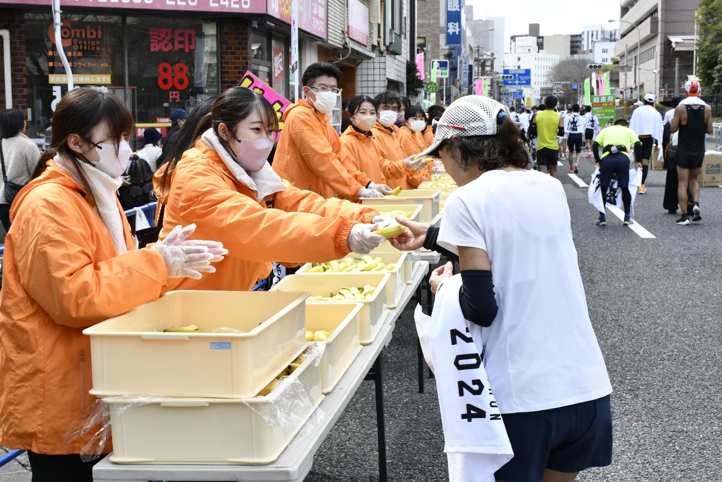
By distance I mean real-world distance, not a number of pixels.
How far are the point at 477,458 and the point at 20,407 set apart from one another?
147 centimetres

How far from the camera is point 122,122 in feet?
9.81

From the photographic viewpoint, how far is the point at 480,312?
107 inches

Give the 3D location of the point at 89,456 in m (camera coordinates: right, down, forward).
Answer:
(-0.86, 0.68, 2.75)

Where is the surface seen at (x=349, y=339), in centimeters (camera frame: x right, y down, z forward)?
(-5, 44, 390)

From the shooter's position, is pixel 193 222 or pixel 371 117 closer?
pixel 193 222

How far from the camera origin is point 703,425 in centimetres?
557

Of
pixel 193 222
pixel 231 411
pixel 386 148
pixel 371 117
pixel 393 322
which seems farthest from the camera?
pixel 386 148

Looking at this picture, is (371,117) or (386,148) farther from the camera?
(386,148)

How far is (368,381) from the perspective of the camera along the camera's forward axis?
668 centimetres

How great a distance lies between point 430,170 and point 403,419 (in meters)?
7.77

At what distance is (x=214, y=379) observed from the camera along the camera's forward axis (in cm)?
262

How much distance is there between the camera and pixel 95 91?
2981 millimetres

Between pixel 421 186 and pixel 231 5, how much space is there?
634 centimetres

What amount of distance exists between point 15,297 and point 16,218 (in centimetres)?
25

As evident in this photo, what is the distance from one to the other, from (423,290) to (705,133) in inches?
283

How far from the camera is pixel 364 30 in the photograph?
85.2 feet

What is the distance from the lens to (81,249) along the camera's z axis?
107 inches

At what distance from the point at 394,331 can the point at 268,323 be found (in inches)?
219

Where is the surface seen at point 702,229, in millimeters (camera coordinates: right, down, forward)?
(5461, -176, 13903)

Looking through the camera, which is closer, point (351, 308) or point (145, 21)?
point (351, 308)

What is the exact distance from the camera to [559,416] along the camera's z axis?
9.10 ft

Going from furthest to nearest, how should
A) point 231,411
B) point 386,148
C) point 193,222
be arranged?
point 386,148 → point 193,222 → point 231,411
